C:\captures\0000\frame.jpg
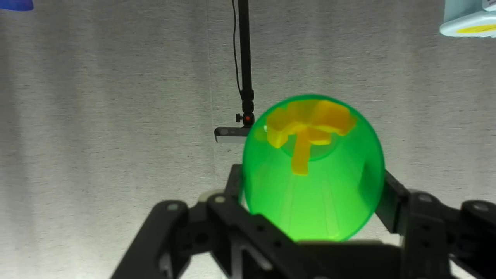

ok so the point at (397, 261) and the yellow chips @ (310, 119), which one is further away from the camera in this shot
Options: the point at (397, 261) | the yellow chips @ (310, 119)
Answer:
the yellow chips @ (310, 119)
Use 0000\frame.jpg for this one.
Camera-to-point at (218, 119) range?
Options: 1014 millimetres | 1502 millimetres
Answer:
1014 millimetres
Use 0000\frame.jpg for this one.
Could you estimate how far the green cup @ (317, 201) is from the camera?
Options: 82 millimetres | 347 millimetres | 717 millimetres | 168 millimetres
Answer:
168 millimetres
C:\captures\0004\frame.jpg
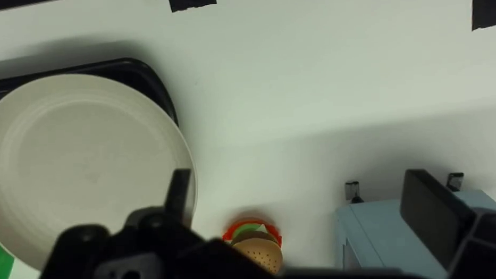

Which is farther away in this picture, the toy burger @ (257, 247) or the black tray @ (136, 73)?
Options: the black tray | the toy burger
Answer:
the toy burger
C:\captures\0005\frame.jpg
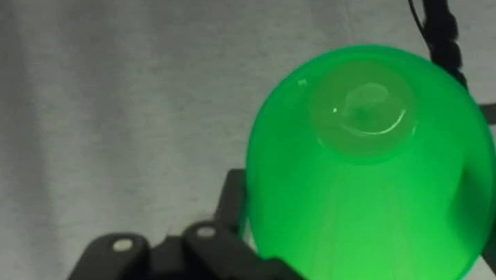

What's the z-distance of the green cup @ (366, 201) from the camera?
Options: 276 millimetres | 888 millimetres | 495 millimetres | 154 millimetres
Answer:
154 millimetres
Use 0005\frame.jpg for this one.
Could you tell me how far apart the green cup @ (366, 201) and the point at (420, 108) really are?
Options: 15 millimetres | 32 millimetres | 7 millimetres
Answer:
32 millimetres
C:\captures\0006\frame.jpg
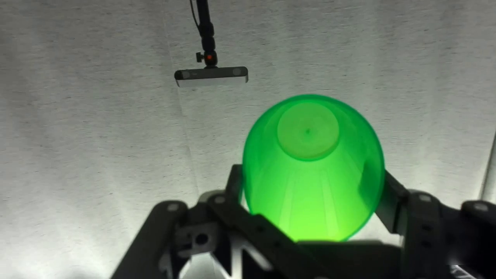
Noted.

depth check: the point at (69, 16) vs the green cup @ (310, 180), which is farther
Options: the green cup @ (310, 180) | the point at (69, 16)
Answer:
the point at (69, 16)
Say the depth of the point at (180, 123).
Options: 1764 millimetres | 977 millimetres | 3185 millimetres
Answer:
977 millimetres
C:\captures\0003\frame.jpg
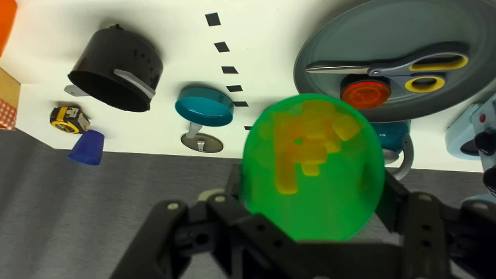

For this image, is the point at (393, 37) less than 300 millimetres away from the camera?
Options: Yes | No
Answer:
No
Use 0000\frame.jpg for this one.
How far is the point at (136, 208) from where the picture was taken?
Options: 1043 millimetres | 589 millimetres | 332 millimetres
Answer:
1043 millimetres
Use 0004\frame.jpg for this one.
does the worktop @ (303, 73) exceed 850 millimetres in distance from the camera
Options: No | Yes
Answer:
No
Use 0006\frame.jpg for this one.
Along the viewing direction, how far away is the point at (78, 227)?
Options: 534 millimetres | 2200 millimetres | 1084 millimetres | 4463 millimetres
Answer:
1084 millimetres
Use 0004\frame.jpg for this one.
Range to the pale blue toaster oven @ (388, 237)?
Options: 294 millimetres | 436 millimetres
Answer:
436 millimetres
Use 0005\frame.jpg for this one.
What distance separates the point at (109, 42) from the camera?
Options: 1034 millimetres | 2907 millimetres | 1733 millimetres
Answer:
1034 millimetres
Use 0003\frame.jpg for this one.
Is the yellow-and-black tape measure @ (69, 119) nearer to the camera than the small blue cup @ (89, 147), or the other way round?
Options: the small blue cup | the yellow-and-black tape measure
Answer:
the yellow-and-black tape measure
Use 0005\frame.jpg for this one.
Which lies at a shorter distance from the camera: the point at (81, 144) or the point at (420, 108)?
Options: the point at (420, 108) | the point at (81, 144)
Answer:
the point at (420, 108)
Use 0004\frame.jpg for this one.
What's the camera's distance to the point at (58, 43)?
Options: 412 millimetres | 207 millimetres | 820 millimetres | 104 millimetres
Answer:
412 millimetres
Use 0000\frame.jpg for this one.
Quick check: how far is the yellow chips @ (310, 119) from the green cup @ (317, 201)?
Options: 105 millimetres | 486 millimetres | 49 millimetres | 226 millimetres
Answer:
49 millimetres
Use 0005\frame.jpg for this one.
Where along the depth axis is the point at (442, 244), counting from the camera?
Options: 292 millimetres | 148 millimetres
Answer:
148 millimetres
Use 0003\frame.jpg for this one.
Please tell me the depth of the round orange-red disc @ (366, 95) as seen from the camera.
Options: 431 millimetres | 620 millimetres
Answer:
431 millimetres
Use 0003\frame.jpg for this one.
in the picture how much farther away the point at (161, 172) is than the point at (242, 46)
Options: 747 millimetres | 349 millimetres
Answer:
747 millimetres
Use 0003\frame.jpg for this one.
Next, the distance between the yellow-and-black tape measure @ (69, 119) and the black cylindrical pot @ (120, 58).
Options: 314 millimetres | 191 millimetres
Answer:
314 millimetres
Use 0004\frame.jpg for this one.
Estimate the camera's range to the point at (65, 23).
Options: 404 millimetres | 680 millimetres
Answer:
404 millimetres
